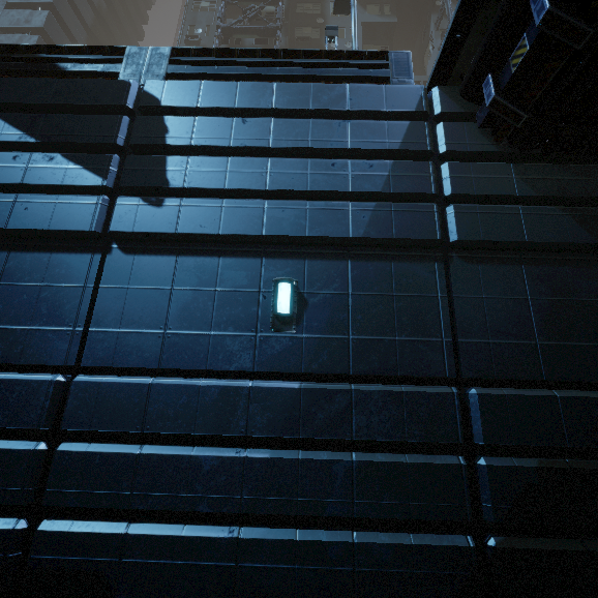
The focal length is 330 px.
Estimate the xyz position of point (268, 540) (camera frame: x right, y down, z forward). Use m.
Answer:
(-0.39, 3.13, 4.42)

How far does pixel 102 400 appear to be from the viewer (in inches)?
195

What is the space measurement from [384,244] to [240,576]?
516 cm

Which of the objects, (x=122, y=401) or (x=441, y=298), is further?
(x=441, y=298)

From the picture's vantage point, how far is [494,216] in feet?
18.7

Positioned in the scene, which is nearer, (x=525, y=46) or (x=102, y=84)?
(x=525, y=46)

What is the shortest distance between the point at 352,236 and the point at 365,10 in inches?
1280

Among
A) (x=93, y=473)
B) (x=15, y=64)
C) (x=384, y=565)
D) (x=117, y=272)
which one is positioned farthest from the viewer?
(x=15, y=64)

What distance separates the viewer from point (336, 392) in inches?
194

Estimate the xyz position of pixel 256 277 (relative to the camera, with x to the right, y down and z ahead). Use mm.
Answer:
(-736, -375, 5695)

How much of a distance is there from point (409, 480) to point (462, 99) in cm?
698

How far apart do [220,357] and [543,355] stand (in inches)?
202

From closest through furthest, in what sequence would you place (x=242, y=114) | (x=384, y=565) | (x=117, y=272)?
(x=384, y=565), (x=117, y=272), (x=242, y=114)

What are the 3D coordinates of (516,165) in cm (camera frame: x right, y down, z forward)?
(405, -250, 601)

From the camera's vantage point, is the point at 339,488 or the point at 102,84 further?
the point at 102,84

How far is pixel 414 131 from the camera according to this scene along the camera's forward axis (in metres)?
6.26

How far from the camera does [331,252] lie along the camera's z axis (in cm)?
580

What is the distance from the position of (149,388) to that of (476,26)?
8232 mm

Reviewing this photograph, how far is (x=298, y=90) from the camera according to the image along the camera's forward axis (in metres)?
6.61

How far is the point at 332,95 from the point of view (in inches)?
258

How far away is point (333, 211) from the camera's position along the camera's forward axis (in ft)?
19.0

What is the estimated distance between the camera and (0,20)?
2769 cm

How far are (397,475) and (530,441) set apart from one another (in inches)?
76.8
